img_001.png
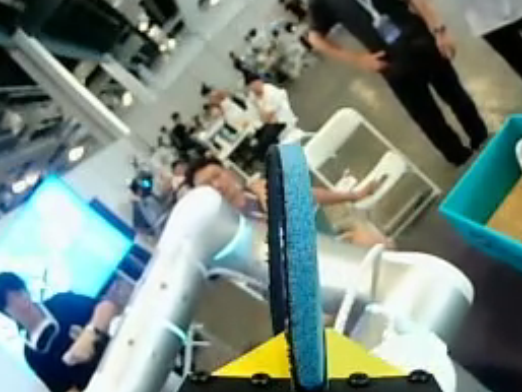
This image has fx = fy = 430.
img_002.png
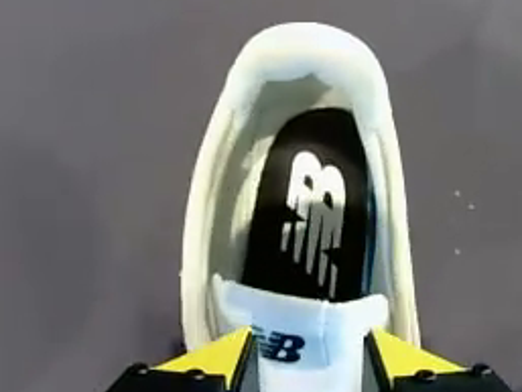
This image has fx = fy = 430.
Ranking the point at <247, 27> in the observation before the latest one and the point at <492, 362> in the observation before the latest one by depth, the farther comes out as the point at <247, 27> in the observation before the latest one.
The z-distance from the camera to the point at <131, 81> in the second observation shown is 0.8 feet.
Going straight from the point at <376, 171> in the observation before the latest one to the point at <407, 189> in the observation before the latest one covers 0.7 feet.
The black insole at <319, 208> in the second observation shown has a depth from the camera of 0.6 feet.
